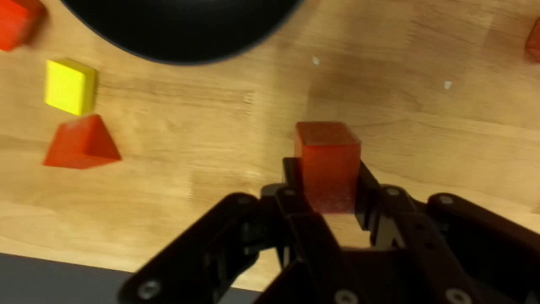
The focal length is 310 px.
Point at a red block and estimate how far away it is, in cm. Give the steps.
Pixel: (331, 169)
Endpoints: (301, 168), (359, 168)
Size in pixels = 359 - 301 = 58 px
Real size ≈ 2.8 cm
Depth = focal length * real size / size in pixels = 310 * 2.8 / 58 = 15.0 cm
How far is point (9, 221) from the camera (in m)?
0.331
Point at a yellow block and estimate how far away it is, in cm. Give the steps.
Pixel: (68, 86)
Endpoints: (69, 112), (72, 60)
Size in pixels = sqrt((72 - 69)^2 + (112 - 60)^2) = 52 px
Real size ≈ 4.2 cm
Depth = focal length * real size / size in pixels = 310 * 4.2 / 52 = 25.0 cm
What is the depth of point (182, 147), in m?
0.282
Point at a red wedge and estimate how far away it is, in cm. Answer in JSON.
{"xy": [80, 145], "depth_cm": 25.2}
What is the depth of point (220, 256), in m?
0.100
